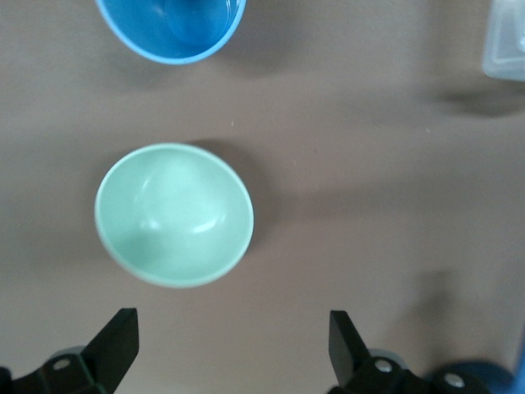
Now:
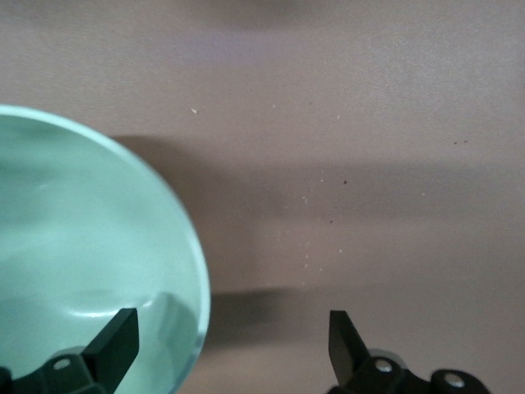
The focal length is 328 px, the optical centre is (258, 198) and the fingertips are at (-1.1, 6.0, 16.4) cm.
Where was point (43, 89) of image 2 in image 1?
[156, 124]
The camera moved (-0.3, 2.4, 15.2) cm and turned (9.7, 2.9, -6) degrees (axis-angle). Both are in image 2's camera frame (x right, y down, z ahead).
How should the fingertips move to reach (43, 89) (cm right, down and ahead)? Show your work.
Same point in image 1: (156, 124)
Lens distortion: small
With the camera's turn undone = (156, 124) rotated by (-9.7, -2.9, 6) degrees = (146, 169)
Disparity in x = 146 - 43 = 103 px
Pixels from centre = 146 - 258 = -112 px
Depth = (focal length * move right - pixels from centre * move ahead) / disparity = (328 * (-0.3) - (-112) * 15.2) / 103 = (-98.4 - (-1702.4)) / 103 = 1604 / 103 = 15.6 cm
Right of the camera = (x - centre x) * depth / focal length = (43 - 258) * 15.6 / 328 = -10.2 cm
Down from the camera = (y - centre y) * depth / focal length = (89 - 198) * 15.6 / 328 = -5.2 cm
From the fingertips = (right, down, depth) - fingertips = (-10.2, -5.2, 15.6) - (-1.1, 6.0, 16.4) = (-9.1, -11.2, -0.8) cm
Would closing now pinch that exact spot? no
